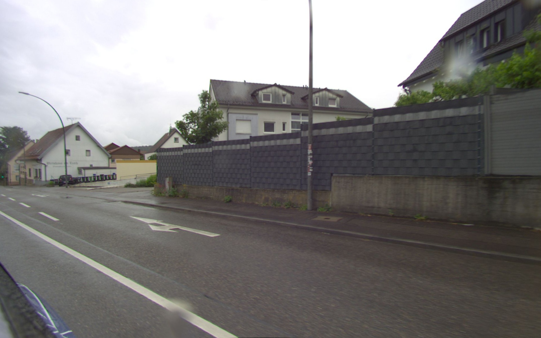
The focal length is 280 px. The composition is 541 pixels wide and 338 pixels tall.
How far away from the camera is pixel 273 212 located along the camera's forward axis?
31.8 ft

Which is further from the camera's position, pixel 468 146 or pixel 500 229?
pixel 468 146

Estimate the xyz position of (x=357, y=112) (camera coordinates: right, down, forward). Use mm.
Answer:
(9299, -5501, 28811)

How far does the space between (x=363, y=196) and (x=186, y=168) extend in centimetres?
947

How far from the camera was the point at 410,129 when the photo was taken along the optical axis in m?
7.39

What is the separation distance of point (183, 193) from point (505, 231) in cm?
1250

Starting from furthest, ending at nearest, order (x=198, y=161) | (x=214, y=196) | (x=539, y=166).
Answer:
(x=198, y=161)
(x=214, y=196)
(x=539, y=166)

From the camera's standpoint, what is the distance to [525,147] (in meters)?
5.92

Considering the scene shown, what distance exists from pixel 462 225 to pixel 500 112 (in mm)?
2574

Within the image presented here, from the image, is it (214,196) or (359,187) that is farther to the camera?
(214,196)

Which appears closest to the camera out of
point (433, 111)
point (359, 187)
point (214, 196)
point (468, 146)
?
point (468, 146)

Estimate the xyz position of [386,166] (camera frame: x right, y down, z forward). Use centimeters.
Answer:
(333, -3, 781)

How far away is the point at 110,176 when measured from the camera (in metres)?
50.4

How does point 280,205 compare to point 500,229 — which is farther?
point 280,205

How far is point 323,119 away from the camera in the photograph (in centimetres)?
2839

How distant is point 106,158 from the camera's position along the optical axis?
52718 mm

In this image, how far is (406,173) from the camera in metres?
7.45

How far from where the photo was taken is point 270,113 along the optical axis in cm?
2676

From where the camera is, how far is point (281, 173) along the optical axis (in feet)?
33.9

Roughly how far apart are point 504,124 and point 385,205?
315cm

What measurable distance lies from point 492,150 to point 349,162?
11.1ft

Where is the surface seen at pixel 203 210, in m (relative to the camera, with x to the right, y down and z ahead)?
(-2.40, 1.59, 10.77)

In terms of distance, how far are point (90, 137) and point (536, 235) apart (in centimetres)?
5827
